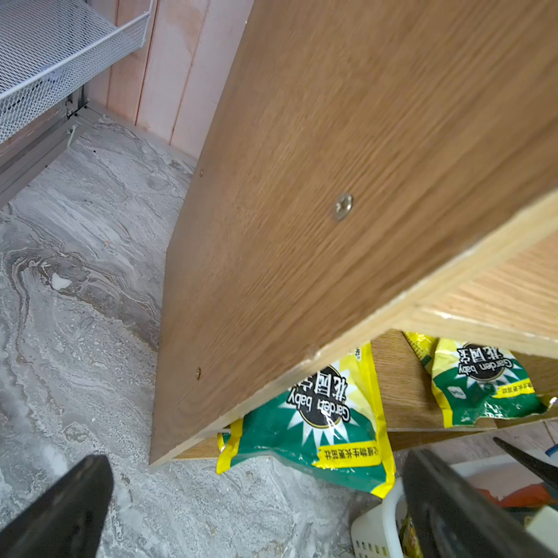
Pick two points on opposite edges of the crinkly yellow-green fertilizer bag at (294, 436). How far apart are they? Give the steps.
True size ≈ 10.9 cm
Endpoints: (220, 452), (384, 418)
Size in pixels = √((384 - 220)² + (452 - 418)²) = 167 px
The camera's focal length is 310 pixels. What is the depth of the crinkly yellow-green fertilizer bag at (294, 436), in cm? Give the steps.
Distance = focal length × true size / size in pixels = 310 × 10.9 / 167 = 20.2 cm
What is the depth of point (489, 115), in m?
0.066
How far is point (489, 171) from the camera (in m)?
0.064
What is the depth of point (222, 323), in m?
0.188
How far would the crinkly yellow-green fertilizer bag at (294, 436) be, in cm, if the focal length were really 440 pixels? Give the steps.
Distance = focal length × true size / size in pixels = 440 × 10.9 / 167 = 28.7 cm
